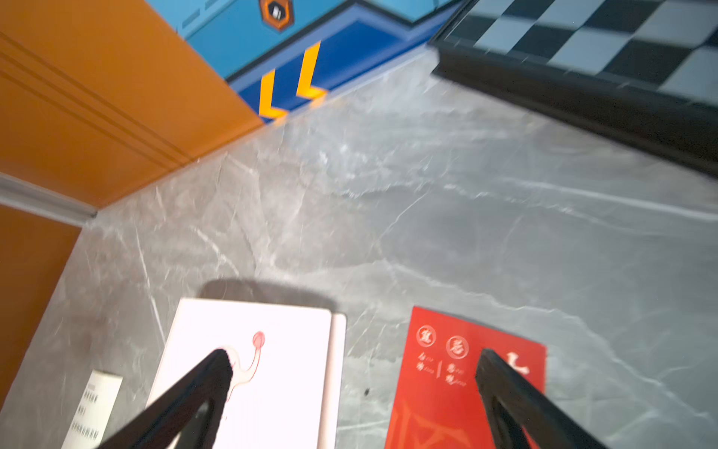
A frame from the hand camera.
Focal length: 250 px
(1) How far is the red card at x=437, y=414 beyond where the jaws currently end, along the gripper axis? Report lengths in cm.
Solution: 4.3
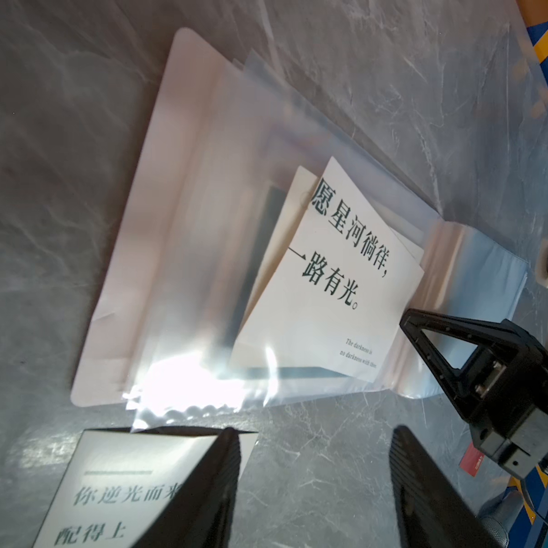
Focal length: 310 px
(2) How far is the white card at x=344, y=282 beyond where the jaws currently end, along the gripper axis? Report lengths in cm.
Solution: 9.4
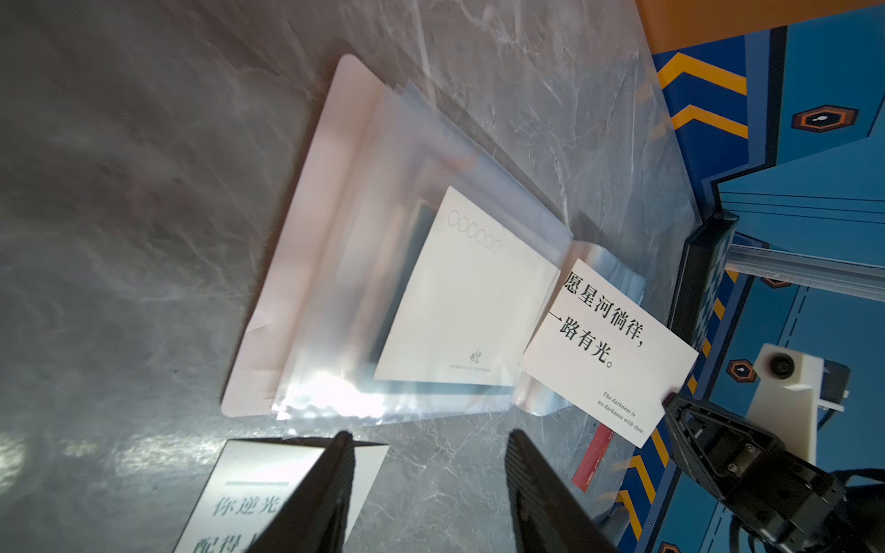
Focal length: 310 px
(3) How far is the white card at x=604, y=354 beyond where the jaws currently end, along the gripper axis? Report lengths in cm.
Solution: 13.7
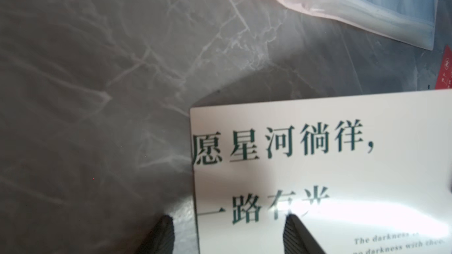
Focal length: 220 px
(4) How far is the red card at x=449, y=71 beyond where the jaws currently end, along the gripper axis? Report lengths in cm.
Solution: 21.8
